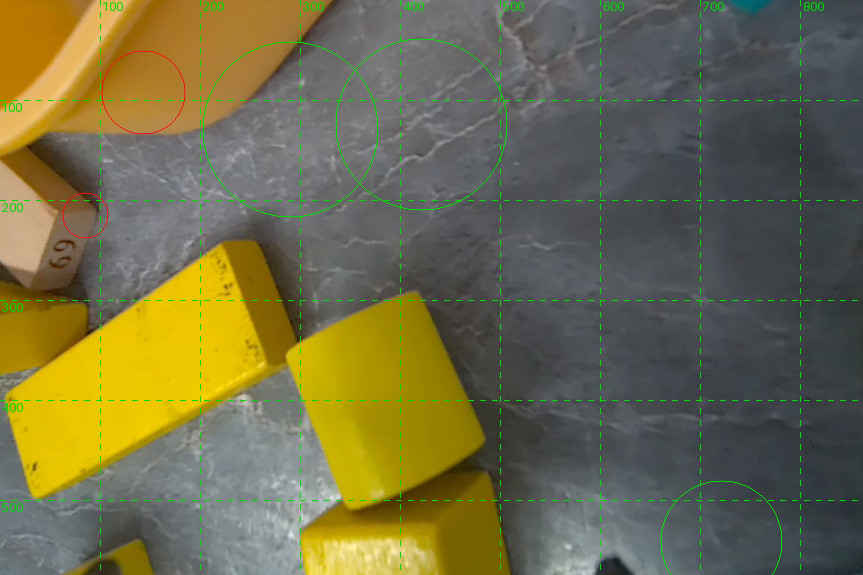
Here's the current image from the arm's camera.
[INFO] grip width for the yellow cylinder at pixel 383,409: 2.9 cm
